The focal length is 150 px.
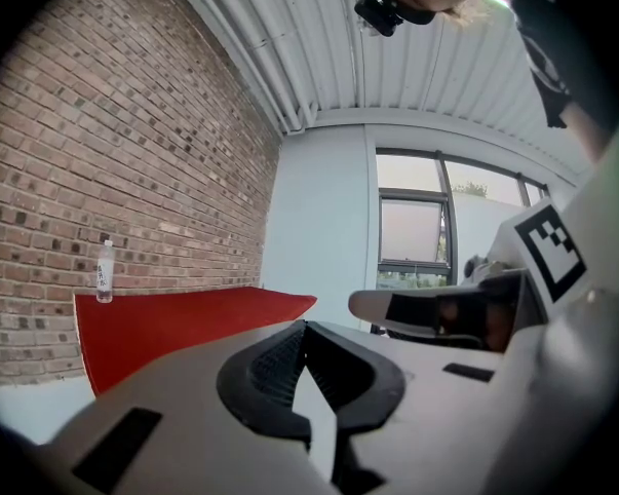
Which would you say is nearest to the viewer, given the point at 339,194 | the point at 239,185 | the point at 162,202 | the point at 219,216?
the point at 162,202

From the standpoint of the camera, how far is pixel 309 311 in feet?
4.551

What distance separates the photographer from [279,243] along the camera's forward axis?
1.561m

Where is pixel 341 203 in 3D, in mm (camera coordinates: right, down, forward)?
(315, -429, 1485)

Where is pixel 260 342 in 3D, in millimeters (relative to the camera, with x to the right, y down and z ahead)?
(-26, 52, 75)

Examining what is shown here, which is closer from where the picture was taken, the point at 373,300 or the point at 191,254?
the point at 373,300

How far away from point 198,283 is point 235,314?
1.557 ft

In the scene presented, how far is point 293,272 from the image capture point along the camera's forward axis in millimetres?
1483

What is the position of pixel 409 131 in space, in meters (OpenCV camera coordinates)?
(1.221, -1.389, 1.445)

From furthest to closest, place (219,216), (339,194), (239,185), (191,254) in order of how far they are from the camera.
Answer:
1. (339,194)
2. (239,185)
3. (219,216)
4. (191,254)

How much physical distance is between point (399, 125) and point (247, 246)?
2224 millimetres

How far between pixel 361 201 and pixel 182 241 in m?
1.483

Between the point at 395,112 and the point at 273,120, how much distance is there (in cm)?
146.8

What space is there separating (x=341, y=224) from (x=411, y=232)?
887 mm

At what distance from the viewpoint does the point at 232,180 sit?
3.482 feet

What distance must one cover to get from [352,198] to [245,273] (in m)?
1.238

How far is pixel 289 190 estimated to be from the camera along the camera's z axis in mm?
1635

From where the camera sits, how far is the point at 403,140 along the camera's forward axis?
1.579 meters

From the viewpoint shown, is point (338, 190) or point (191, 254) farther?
point (338, 190)

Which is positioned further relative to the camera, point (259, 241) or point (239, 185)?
point (259, 241)

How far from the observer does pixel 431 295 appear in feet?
0.272

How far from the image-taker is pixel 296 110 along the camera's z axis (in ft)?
4.808

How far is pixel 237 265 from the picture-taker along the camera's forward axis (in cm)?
121.4
